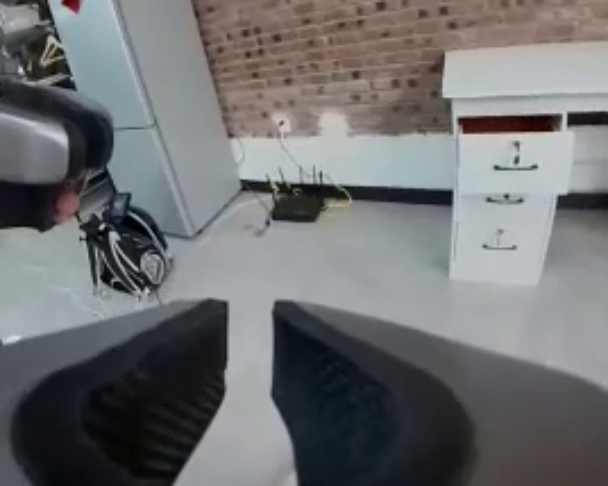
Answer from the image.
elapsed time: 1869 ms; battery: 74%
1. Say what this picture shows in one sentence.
The picture shows a gripper's view of a room with a white desk with drawers, a brick-patterned wall, a tall pale unit and a black device with cables on the floor.
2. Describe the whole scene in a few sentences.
A dark two-jawed gripper is in the foreground, above a pale floor in a room with a brick-patterned wall. A white desk with a stack of drawers stands on the right, and its top drawer is pulled open. On the left are a tall pale cabinet-like unit and a black and white bag, with a black device with antennas and cables on the floor near the wall.
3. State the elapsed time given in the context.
The elapsed time is 1869 ms.
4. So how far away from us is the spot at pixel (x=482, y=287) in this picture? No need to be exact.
~4 ft
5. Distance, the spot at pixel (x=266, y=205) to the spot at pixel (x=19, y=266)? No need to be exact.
~6 ft
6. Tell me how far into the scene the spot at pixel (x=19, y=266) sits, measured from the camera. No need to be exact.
~6 ft
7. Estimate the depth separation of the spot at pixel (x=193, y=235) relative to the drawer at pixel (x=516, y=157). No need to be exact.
~3 ft
